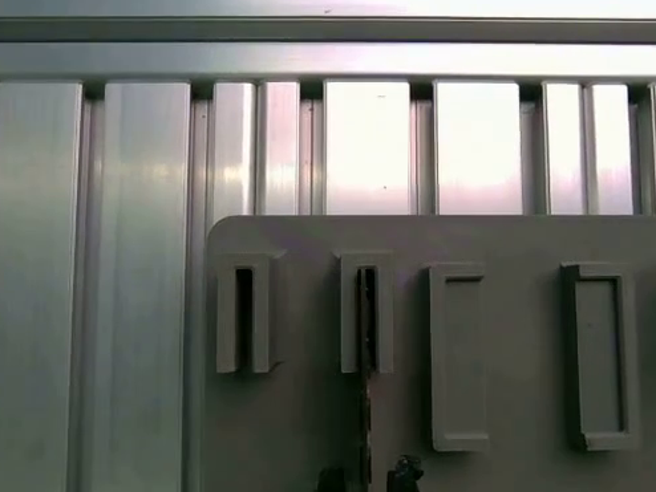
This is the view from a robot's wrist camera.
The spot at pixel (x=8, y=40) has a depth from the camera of 18.9 centimeters.
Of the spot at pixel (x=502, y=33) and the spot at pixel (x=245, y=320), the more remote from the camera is the spot at pixel (x=502, y=33).
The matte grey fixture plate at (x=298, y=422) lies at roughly 17.4 centimeters from the camera.
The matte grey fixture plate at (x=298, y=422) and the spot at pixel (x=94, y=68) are 14.3 centimeters apart.
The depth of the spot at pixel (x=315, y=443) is 17.4 centimeters.
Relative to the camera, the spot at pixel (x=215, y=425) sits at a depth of 17.4 centimeters.
